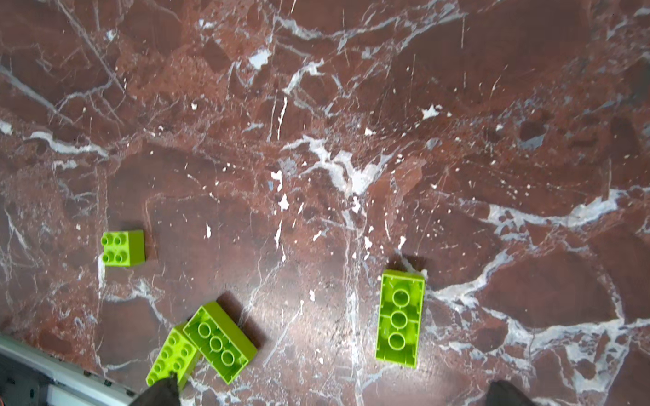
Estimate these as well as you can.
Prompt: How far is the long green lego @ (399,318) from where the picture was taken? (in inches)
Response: about 9.5 in

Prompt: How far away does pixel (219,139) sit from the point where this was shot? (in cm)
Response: about 30.0 cm

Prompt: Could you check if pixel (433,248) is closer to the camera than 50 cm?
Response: yes

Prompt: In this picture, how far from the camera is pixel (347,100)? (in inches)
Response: about 10.5 in

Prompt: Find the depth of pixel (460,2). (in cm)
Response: about 24.4 cm

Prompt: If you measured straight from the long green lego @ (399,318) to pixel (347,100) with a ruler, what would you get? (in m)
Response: about 0.173 m

